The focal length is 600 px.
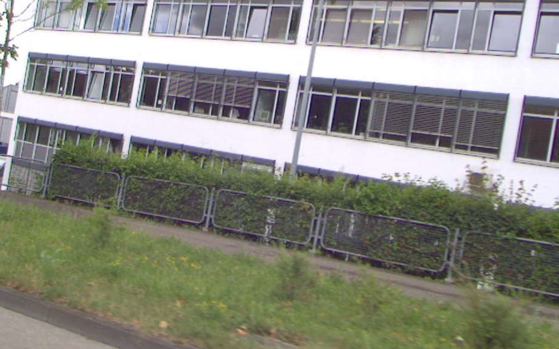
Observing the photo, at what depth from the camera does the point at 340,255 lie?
1173 centimetres

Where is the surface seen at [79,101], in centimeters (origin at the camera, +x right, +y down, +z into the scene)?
(-1111, -390, 3229)

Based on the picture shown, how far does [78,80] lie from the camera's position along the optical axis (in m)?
38.0

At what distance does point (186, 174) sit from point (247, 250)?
315cm

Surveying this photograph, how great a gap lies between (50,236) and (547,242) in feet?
25.1

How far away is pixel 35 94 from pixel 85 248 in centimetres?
2988

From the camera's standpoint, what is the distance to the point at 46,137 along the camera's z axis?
119 feet

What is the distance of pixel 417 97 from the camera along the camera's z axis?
23.9m

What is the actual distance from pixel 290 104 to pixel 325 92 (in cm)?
223

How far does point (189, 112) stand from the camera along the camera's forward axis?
2873cm

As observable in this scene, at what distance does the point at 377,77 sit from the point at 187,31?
33.4 ft

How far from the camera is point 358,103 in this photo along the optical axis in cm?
2500

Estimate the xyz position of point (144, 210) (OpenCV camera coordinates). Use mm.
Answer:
(-3126, 799, 13524)

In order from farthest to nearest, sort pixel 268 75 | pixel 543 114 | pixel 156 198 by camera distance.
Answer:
pixel 268 75, pixel 543 114, pixel 156 198

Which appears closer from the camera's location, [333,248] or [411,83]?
[333,248]

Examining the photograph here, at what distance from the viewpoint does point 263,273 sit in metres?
7.68

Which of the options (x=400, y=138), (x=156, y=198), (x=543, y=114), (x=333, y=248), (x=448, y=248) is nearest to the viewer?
(x=448, y=248)

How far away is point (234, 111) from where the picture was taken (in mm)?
28170

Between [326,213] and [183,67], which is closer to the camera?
[326,213]

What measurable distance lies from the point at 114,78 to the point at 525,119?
2017cm

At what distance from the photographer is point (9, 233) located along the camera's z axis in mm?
7639

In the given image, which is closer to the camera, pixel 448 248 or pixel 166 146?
pixel 448 248

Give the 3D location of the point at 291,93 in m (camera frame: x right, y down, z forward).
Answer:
(0.50, -3.43, 26.34)
